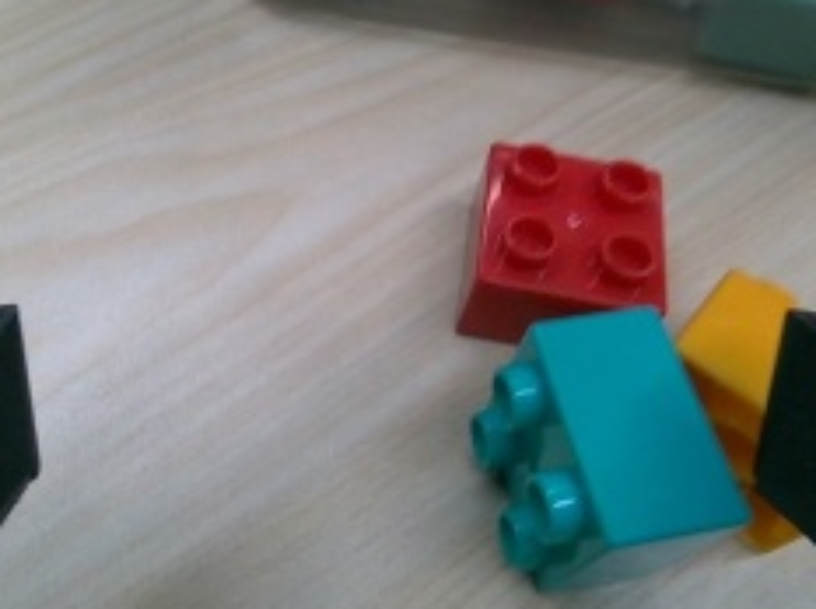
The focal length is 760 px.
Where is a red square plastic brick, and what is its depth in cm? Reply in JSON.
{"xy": [562, 236], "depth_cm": 13.1}
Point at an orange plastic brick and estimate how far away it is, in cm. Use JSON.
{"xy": [740, 386], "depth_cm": 10.4}
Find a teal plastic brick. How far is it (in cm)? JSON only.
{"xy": [607, 446], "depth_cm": 9.9}
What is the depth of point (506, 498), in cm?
12.7
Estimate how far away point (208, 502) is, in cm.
12.5
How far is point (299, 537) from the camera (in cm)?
12.3
